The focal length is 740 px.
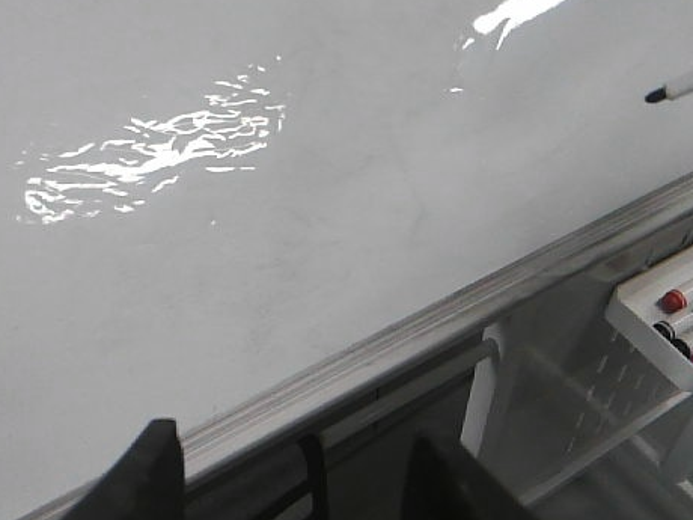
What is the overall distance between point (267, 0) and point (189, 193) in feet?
0.276

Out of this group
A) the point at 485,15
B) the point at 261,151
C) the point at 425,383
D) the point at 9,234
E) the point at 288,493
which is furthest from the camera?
the point at 425,383

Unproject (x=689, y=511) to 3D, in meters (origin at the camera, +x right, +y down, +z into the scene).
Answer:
(0.509, 0.376, 1.156)

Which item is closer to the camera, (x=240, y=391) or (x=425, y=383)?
(x=240, y=391)

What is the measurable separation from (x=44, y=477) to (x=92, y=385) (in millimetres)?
38

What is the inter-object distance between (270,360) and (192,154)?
0.303 ft

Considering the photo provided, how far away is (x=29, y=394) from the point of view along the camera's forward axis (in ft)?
0.883

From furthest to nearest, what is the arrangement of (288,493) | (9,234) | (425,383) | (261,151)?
(425,383) → (288,493) → (261,151) → (9,234)

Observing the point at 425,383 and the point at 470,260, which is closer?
the point at 470,260

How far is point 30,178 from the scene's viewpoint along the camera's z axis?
10.34 inches

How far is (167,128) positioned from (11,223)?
0.224ft

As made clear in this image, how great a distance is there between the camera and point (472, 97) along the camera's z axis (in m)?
0.349

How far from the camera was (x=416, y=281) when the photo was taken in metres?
0.344

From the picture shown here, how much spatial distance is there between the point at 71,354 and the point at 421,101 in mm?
185

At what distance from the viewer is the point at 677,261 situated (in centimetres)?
57.2

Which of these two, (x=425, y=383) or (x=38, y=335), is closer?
(x=38, y=335)

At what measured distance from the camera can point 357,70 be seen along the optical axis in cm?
32.2

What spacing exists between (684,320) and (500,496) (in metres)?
0.501

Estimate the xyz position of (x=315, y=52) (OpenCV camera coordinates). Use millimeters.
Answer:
(-13, -87, 312)

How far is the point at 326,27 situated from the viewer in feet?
1.026

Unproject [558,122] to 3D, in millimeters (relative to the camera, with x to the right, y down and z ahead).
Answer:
(103, -67, 373)

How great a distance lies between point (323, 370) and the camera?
0.325m

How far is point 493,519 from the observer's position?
0.086m
